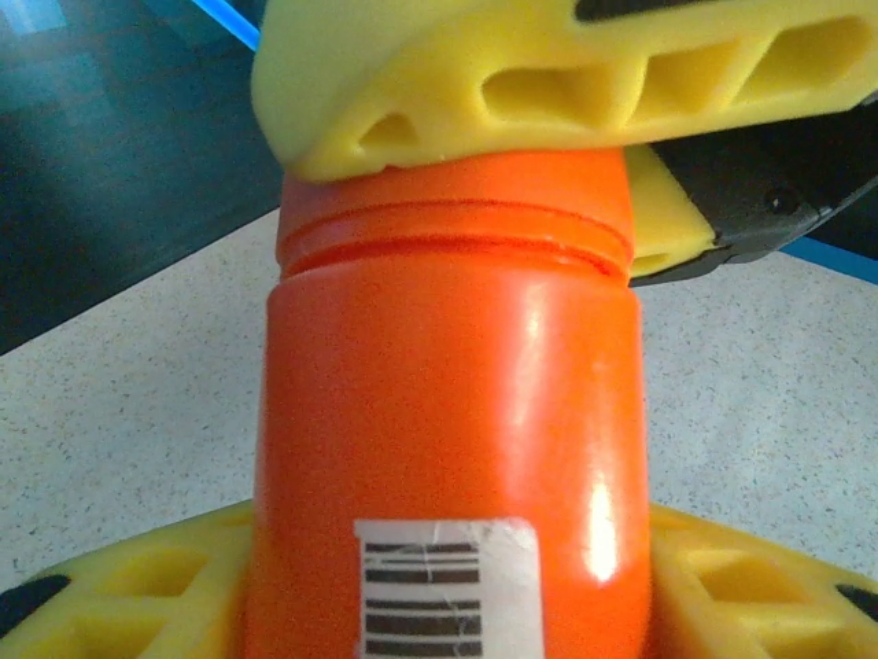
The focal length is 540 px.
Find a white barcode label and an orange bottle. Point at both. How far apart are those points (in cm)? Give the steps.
White barcode label: pixel (449, 589), depth: about 5.0 cm
Orange bottle: pixel (453, 508), depth: about 5.0 cm
Gap across the image: about 0.8 cm
Depth gap = 5.0 - 5.0 = 0.0 cm
Total distance = sqrt(gap across the image^2 + depth gap^2) = sqrt(0.8^2 + 0.0^2) = 0.8 cm
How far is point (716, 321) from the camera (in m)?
0.467
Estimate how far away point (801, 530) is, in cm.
32.8
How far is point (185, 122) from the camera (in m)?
0.464
